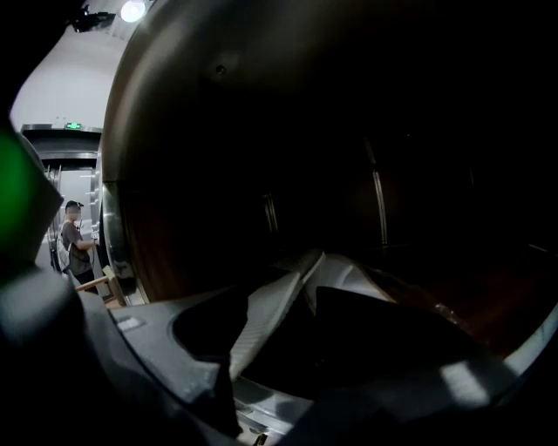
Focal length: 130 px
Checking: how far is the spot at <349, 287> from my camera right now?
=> The spot at <349, 287> sits about 14.9 cm away.
